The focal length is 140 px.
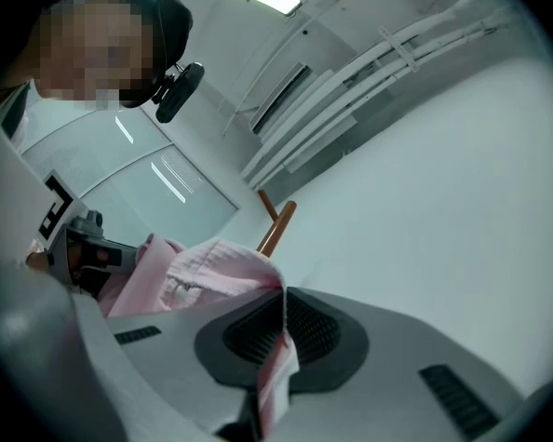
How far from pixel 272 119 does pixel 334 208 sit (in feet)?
3.30

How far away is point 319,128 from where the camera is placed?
906 mm

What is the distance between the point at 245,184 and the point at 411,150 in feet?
4.55

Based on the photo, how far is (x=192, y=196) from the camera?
3.628 ft

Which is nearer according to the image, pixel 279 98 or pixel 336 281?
pixel 336 281

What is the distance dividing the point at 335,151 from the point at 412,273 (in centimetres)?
129.1

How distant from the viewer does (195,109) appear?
127.7 centimetres

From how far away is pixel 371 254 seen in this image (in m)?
0.34

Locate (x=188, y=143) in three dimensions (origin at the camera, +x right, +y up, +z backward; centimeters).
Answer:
(-87.5, 75.1, -117.0)

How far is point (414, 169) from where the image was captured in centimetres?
38.4

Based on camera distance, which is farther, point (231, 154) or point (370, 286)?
point (231, 154)

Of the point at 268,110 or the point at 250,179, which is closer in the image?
the point at 268,110

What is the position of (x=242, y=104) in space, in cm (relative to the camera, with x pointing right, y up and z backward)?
(-41.0, 132.8, -132.4)

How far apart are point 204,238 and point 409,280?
4.013ft

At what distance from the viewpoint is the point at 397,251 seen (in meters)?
0.29

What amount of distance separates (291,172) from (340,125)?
57.2 centimetres

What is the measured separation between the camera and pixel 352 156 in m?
0.93

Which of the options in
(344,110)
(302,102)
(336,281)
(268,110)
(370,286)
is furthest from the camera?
(268,110)

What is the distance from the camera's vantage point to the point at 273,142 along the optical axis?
1.11m

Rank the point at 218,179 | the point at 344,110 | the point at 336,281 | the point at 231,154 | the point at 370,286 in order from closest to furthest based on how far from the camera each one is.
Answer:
the point at 370,286 < the point at 336,281 < the point at 344,110 < the point at 218,179 < the point at 231,154

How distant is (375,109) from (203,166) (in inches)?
64.84

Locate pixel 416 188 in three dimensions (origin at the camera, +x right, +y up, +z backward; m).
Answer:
(0.465, 0.108, -0.337)

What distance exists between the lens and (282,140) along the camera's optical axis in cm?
107.9
